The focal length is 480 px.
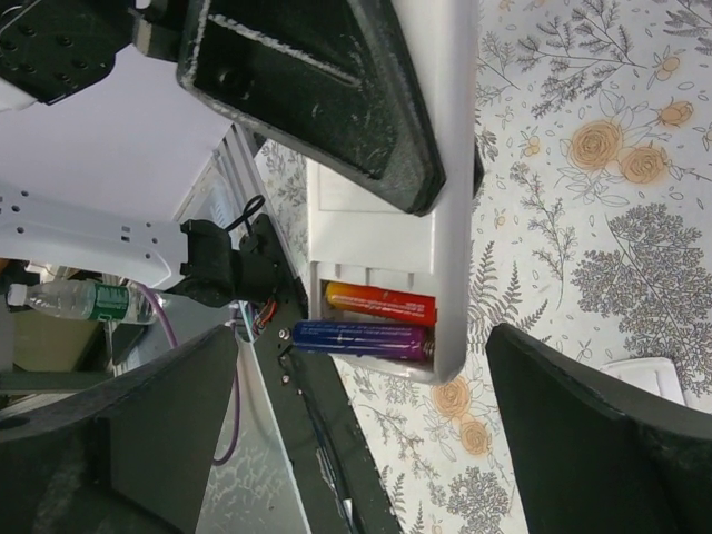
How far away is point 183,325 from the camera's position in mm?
803

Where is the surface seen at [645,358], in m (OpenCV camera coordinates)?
(0.193, 0.061, 0.315)

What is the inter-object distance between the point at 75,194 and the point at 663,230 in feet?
2.713

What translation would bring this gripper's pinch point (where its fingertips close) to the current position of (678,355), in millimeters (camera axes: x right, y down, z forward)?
(209, 38, 159)

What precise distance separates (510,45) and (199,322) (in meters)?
0.583

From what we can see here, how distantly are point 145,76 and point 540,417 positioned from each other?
2.448 feet

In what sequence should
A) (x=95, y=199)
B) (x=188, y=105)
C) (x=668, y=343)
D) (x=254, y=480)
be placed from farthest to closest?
1. (x=95, y=199)
2. (x=188, y=105)
3. (x=254, y=480)
4. (x=668, y=343)

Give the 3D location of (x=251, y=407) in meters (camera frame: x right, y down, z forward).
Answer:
(-0.136, 0.185, 0.631)

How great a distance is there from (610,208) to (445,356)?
28.3 centimetres

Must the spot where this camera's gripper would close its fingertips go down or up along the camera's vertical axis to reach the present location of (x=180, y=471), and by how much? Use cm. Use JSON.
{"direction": "down", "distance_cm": 2.4}

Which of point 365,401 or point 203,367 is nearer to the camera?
point 203,367

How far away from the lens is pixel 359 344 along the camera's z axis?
144mm

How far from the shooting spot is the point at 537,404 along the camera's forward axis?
0.340 ft

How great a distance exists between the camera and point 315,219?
6.02 inches

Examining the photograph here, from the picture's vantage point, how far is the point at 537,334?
0.378 metres

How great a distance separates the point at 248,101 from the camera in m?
0.143

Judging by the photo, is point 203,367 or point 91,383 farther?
point 91,383

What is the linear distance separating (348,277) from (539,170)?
0.305m

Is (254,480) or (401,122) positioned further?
(254,480)

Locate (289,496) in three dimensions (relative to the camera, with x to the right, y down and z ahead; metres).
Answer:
(-0.076, 0.265, 0.550)

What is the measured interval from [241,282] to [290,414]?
6.65 inches

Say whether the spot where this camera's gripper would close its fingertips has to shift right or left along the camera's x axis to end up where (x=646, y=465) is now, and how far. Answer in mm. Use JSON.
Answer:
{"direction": "right", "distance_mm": 37}

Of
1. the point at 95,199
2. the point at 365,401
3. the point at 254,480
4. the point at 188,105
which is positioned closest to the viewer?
the point at 365,401

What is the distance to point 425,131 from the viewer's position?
118 millimetres

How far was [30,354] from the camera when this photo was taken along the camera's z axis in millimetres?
2403

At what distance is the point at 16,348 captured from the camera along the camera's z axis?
2357mm

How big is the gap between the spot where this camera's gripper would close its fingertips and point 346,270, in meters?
0.019
